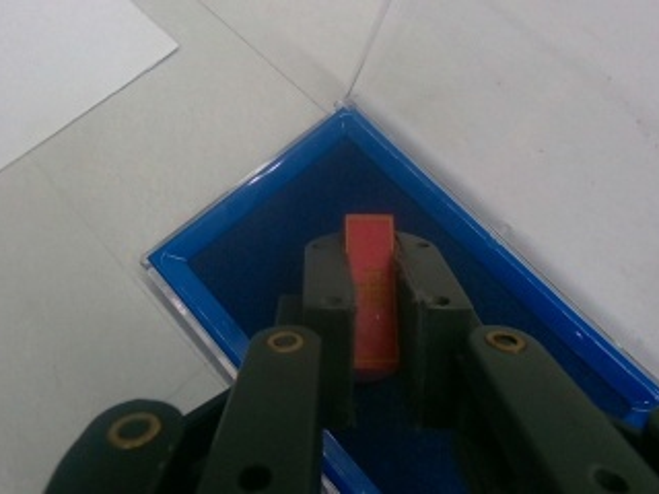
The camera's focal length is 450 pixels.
By my estimate, the small red block near 369,283 is 0.10 m from the camera.
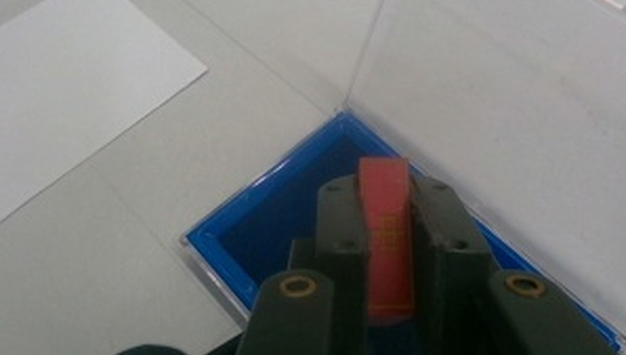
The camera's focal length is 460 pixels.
By my estimate, the sheet near 11,114 is 0.22 m from the camera.
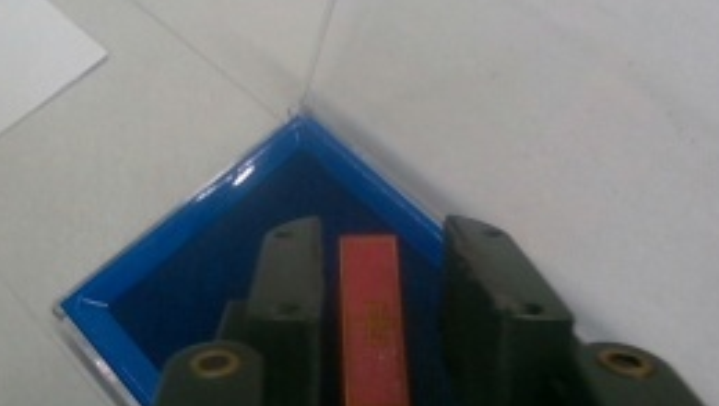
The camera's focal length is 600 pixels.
By my estimate, the blue box near 197,261 is 0.15 m from the camera.
